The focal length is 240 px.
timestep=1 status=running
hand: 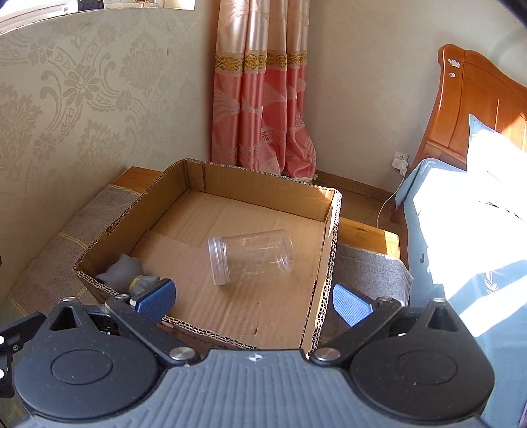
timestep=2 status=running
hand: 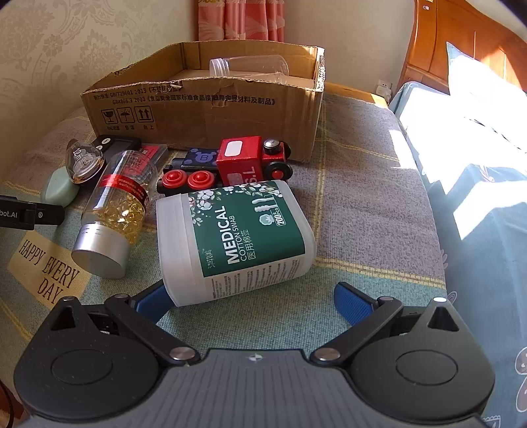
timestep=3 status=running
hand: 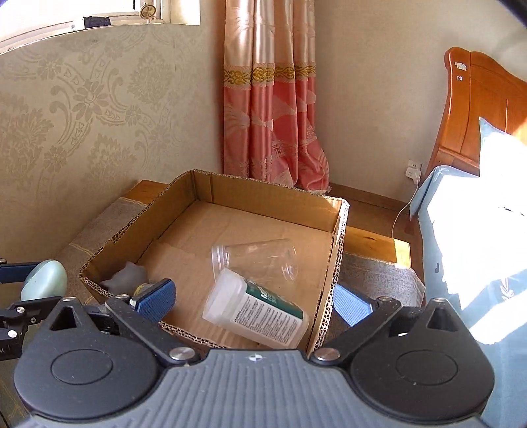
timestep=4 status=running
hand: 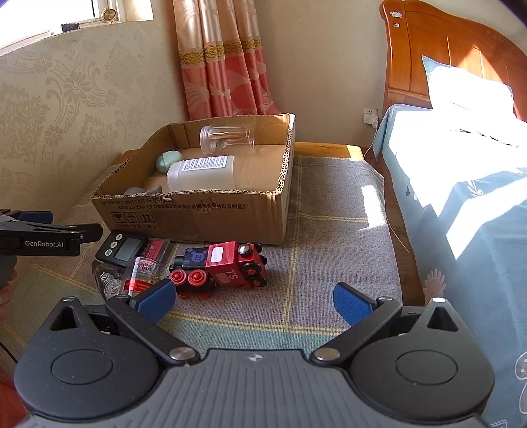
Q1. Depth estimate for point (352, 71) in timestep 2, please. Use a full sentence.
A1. The photo places point (352, 71) in timestep 2 at a depth of 1122 millimeters.

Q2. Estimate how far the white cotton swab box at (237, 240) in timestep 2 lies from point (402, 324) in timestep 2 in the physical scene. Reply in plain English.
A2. Straight-line distance, point (402, 324) in timestep 2 to the white cotton swab box at (237, 240) in timestep 2: 88 millimeters.

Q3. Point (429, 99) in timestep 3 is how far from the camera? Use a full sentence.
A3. Measured from the camera, point (429, 99) in timestep 3 is 893 millimeters away.

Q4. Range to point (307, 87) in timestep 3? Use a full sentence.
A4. From where the picture was taken, point (307, 87) in timestep 3 is about 896 millimeters away.

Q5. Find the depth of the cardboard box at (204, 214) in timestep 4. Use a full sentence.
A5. The camera sees the cardboard box at (204, 214) in timestep 4 at a depth of 264 millimeters.

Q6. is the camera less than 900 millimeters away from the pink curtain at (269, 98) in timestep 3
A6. Yes.

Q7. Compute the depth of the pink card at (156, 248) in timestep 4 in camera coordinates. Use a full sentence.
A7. The pink card at (156, 248) in timestep 4 is at a depth of 291 millimeters.

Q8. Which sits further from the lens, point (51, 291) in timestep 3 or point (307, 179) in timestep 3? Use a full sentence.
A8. Between point (307, 179) in timestep 3 and point (51, 291) in timestep 3, the greater distance from the camera belongs to point (307, 179) in timestep 3.

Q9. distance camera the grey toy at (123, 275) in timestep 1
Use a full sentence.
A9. The distance from the camera to the grey toy at (123, 275) in timestep 1 is 242 millimeters.

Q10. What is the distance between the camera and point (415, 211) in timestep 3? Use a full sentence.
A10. Measured from the camera, point (415, 211) in timestep 3 is 1061 millimeters away.

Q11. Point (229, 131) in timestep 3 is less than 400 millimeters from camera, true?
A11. No.

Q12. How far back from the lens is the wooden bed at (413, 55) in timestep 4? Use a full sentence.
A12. The camera depth at the wooden bed at (413, 55) in timestep 4 is 812 millimeters.

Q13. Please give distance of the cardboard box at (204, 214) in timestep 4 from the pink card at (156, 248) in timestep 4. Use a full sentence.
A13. The distance of the cardboard box at (204, 214) in timestep 4 from the pink card at (156, 248) in timestep 4 is about 85 millimeters.

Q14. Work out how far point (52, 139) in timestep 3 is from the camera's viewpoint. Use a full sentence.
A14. The z-distance from the camera to point (52, 139) in timestep 3 is 282 millimeters.

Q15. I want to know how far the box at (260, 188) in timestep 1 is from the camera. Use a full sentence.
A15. The box at (260, 188) in timestep 1 sits 375 millimeters from the camera.

